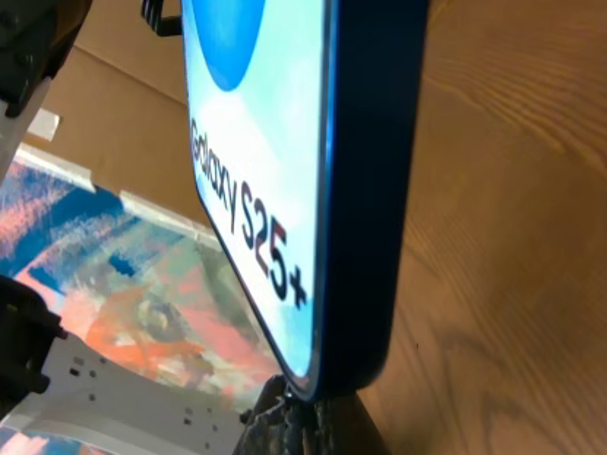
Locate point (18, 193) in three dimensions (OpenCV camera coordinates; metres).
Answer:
(-0.539, -0.064, 0.883)

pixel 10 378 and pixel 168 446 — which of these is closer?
pixel 10 378

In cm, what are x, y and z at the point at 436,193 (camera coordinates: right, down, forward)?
(17.2, -4.3, 61.6)

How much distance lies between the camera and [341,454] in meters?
0.07

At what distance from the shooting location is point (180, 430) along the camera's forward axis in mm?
386

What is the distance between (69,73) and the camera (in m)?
0.81

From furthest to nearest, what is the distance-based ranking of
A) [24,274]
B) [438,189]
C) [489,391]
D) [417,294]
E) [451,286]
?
[24,274] > [438,189] > [417,294] > [451,286] > [489,391]

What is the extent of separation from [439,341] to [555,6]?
417 mm

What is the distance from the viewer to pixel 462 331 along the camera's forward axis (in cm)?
48.1

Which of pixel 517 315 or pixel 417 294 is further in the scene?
pixel 417 294

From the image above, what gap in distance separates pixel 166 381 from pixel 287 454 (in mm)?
1158

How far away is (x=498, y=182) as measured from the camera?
527mm

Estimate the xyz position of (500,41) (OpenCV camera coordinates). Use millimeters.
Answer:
(261, -245, 633)

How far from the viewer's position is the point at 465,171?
58.2 cm

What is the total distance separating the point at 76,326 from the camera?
3.376 ft

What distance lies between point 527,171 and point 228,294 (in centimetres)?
71.8

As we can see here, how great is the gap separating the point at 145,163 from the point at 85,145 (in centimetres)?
10.9

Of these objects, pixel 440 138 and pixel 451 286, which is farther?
pixel 440 138

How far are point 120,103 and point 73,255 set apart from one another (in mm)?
335

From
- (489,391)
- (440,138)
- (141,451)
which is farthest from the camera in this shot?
(440,138)

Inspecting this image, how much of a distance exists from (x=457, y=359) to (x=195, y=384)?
82.9 cm

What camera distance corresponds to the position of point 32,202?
2.940 feet

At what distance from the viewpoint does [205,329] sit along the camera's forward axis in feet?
3.55
